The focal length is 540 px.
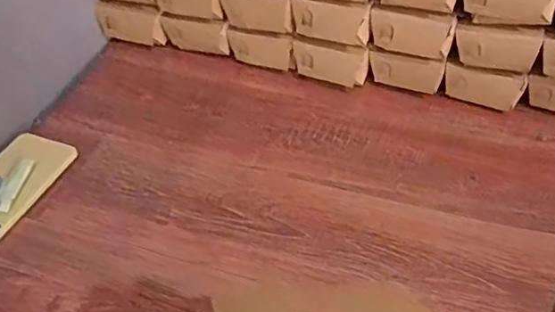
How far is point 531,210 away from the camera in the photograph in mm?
511

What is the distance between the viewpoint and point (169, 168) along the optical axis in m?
0.60

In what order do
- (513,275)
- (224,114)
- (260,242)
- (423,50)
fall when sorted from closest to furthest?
(513,275)
(260,242)
(423,50)
(224,114)

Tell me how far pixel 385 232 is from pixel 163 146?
0.890 feet

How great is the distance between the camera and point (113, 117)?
664 mm

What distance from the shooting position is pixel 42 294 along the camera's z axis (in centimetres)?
50.4

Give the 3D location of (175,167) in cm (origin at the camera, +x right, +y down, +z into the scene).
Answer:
(-10.8, 1.4, 60.0)

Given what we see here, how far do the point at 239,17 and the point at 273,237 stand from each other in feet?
0.94

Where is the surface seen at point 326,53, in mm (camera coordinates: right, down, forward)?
(60, -119, 641)

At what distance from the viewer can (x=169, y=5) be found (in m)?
0.70

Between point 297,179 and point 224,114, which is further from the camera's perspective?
point 224,114

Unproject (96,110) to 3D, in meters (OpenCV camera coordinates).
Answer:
(-0.211, -0.052, 0.674)

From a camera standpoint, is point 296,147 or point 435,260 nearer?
point 435,260

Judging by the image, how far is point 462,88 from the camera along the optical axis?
61.9 centimetres

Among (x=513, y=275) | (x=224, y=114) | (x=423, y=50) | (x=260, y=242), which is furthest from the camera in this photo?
(x=224, y=114)

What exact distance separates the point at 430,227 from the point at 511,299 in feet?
0.34

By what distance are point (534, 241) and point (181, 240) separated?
340mm

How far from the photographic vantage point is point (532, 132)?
0.58 m

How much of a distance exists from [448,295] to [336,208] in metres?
0.14

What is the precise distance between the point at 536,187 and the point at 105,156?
462 mm

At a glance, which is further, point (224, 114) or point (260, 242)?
point (224, 114)

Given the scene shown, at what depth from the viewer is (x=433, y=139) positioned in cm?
59.6

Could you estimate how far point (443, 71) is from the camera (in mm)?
621
